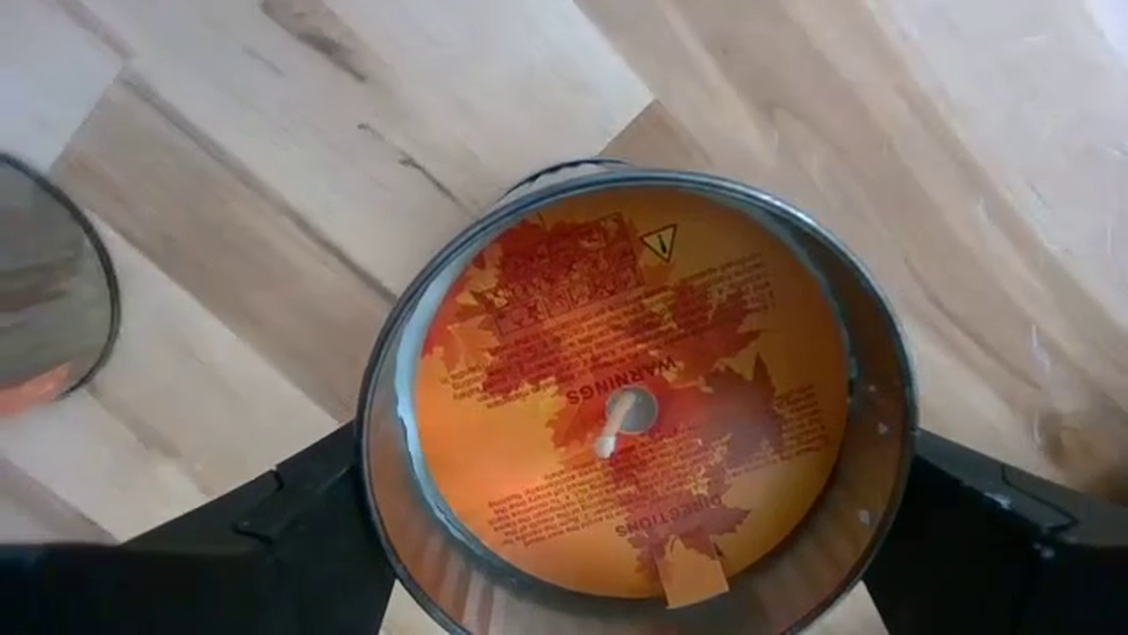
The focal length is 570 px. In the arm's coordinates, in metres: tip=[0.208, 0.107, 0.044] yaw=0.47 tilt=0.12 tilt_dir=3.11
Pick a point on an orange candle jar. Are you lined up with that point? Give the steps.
Orange candle jar: pixel (635, 397)
Where the gripper would land: (631, 415)
Offset right in the image ≈ 0.001 m
Offset up in the image ≈ 0.012 m
Image right, in the arm's axes = (cos(yaw), sin(yaw)) = (cos(0.47), sin(0.47)) = (0.892, 0.453)
Image up, in the arm's axes = (-sin(yaw), cos(yaw)) = (-0.453, 0.892)
Move = offset right × image right + offset up × image up = 0.001 × (0.892, 0.453) + 0.012 × (-0.453, 0.892) = (-0.005, 0.011) m
Goal = tip + move = (0.208, 0.107) + (-0.005, 0.011) = (0.203, 0.118) m
Length of the move = √((-0.005)² + 0.011²) = 0.012 m
Lined up (within 0.02 m)? 0.012 < 0.02, so yes
